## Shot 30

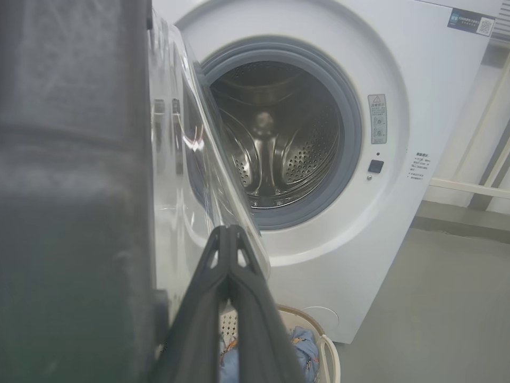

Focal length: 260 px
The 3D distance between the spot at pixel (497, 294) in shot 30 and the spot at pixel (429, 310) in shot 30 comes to 0.340 m.
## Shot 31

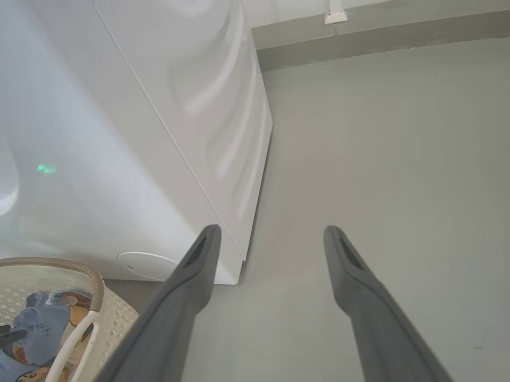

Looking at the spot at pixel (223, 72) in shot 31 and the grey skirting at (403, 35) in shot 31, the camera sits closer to the spot at pixel (223, 72) in shot 31.
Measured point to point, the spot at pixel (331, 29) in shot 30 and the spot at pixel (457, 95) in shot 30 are 0.213 m apart.
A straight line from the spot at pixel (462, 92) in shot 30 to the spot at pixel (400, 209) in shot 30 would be 0.205 m long.
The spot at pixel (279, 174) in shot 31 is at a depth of 0.542 m.
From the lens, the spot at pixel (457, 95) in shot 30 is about 0.394 m away.
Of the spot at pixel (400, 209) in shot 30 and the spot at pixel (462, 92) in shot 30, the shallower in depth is the spot at pixel (462, 92) in shot 30.
